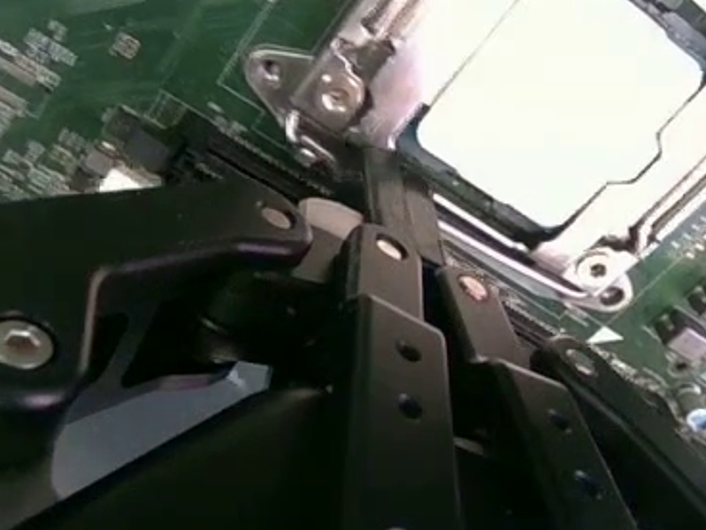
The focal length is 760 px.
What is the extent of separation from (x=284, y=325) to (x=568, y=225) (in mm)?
77

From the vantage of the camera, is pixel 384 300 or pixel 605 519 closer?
pixel 605 519

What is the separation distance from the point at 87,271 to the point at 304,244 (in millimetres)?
36

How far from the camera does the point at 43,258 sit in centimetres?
8.1

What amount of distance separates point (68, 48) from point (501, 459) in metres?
0.111

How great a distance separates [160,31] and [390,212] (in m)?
0.057

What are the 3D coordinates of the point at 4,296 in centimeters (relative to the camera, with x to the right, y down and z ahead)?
(-3.4, 0.3, 7.4)

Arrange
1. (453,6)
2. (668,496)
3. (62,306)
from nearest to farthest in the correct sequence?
(62,306) → (668,496) → (453,6)

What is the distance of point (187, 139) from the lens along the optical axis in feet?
0.475

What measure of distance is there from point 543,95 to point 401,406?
82 mm

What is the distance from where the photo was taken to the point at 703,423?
0.196m

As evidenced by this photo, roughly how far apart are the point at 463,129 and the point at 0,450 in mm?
105

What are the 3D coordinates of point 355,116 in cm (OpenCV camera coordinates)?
(0.1, -2.9, 14.8)

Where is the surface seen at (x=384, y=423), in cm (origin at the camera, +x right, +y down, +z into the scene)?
(0.3, 1.6, 7.9)

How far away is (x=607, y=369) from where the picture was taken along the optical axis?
0.123 meters

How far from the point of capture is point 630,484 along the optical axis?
0.344 ft

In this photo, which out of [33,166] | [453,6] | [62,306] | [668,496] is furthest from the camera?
[33,166]

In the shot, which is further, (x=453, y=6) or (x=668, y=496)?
(x=453, y=6)

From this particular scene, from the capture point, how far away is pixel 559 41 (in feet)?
0.454

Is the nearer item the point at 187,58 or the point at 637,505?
the point at 637,505

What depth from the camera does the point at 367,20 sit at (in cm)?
13.7

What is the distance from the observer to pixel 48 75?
147mm

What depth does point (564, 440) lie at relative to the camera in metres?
0.092
